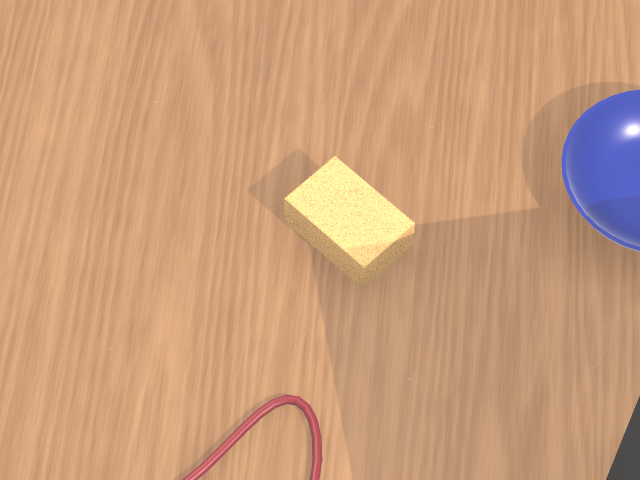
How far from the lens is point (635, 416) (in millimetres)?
971

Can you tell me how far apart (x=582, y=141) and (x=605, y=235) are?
8.0 cm

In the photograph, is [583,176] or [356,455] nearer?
[356,455]

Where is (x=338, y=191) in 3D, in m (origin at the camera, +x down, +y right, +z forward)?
(-0.032, 0.012, 1.134)

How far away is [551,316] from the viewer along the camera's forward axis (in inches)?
44.24

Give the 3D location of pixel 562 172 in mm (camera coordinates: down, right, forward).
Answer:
(-44, 159, 1142)

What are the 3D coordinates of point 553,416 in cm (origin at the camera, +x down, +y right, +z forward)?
(11.0, 14.6, 108.8)

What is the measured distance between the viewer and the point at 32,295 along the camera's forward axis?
1127 mm

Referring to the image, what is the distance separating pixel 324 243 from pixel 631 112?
23.2cm

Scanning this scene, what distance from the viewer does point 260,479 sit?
106.5cm

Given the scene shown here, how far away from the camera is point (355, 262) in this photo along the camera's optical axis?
1.111 m

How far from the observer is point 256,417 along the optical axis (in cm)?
108.0

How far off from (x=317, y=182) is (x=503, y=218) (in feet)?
0.420

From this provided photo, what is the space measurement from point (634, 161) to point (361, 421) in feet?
0.876

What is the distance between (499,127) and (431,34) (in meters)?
0.090

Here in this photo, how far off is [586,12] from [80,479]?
49.2 centimetres

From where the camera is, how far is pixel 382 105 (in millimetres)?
1204

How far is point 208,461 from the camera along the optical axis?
1064 mm

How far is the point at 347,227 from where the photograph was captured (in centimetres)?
112.0
